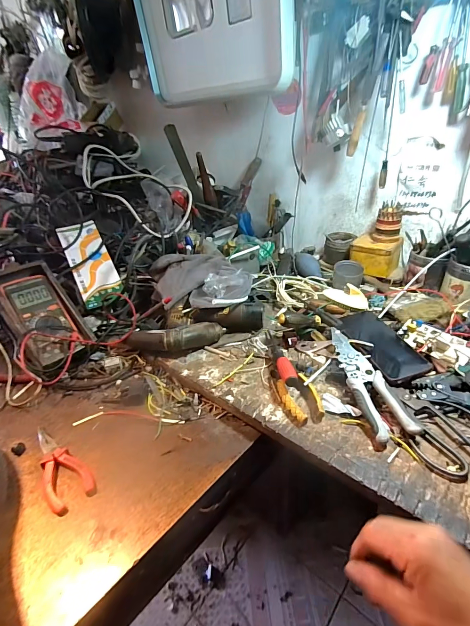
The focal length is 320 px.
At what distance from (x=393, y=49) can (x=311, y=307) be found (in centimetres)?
50.1

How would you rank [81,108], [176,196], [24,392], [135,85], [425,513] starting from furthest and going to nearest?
[81,108] → [135,85] → [176,196] → [24,392] → [425,513]

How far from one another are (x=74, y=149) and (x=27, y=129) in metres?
0.18

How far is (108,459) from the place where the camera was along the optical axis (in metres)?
0.47

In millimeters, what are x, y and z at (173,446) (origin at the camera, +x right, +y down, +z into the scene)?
(-91, 197, 479)

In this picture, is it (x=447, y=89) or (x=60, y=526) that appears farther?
(x=447, y=89)

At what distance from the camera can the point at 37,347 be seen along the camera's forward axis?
1.901 ft

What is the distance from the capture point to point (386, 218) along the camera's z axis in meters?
0.74

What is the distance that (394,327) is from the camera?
590mm

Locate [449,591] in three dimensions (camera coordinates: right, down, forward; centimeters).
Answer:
(15.9, 20.7, 24.0)

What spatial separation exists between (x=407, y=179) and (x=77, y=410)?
0.81m

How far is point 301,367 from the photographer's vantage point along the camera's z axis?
541 millimetres

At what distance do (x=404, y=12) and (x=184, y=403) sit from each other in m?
0.77

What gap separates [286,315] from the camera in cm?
57.8

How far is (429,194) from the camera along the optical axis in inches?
27.87

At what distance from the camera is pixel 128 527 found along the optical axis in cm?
38.5

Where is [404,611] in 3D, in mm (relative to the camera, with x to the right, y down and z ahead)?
(133, 235, 254)

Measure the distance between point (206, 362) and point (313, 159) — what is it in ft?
1.97

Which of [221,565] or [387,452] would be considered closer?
[387,452]

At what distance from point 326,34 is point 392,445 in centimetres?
78.7

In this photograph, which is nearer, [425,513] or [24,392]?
[425,513]

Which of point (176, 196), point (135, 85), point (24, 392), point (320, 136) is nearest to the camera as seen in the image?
point (24, 392)

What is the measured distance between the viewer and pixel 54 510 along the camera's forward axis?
40.2cm
